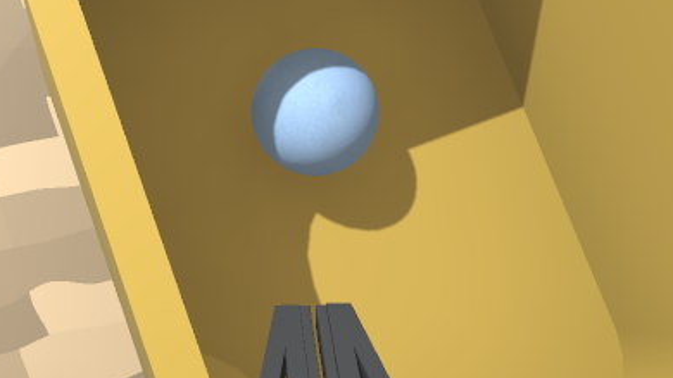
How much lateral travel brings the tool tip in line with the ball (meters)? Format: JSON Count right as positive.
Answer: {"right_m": 0.004}
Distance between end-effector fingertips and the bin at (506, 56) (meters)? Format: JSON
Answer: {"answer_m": 0.108}
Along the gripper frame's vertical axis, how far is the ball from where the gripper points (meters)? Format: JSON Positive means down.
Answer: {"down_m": -0.015}
